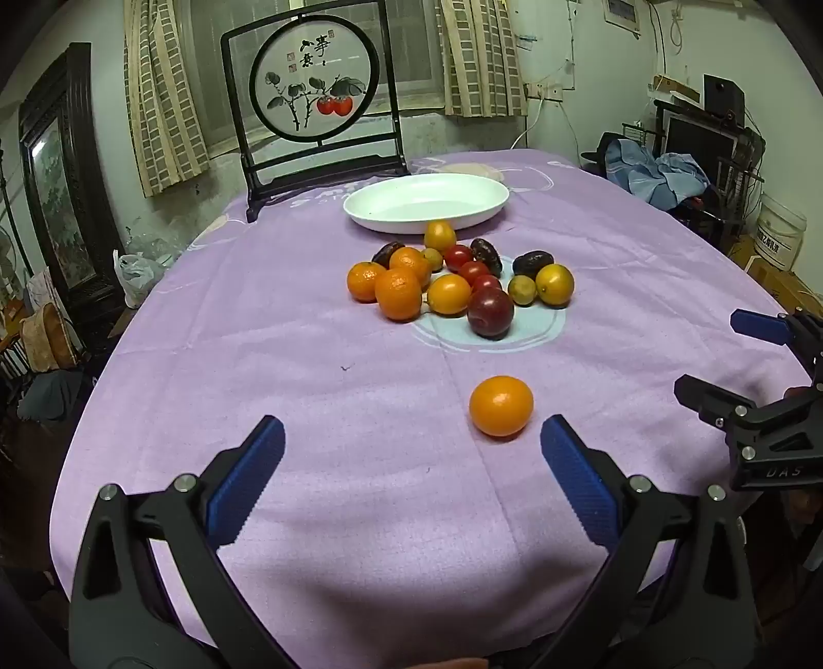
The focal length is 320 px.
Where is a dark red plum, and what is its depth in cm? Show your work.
Position in the image: (490, 312)
Endpoints: (483, 337), (498, 288)
Span in the image = √((498 - 483)² + (337 - 288)²) = 51 px
Real span ≈ 4.1 cm
Distance = focal length × real span / span in the image = 320 × 4.1 / 51 = 25.7 cm
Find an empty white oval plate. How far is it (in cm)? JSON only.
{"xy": [427, 202], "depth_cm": 50.4}
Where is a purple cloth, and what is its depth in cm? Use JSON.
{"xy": [309, 361], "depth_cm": 25.2}
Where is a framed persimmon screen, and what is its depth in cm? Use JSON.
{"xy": [311, 98], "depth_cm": 50.8}
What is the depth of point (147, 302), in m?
0.34
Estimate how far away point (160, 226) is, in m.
1.09
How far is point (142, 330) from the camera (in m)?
0.30
